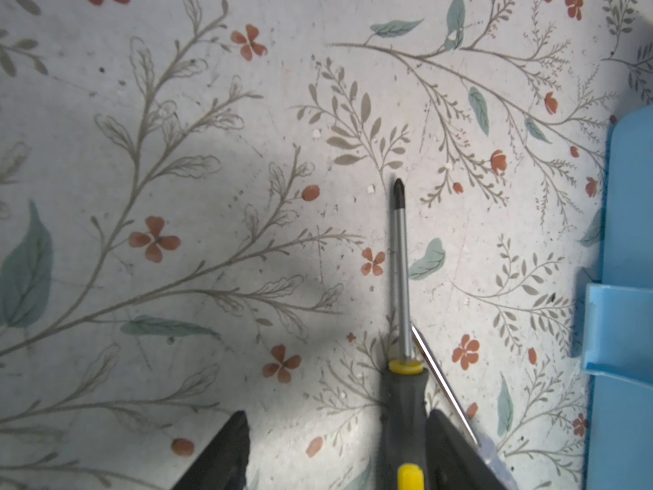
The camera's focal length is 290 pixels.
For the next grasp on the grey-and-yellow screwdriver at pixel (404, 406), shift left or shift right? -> Right
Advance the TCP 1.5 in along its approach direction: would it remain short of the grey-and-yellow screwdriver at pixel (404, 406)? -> No
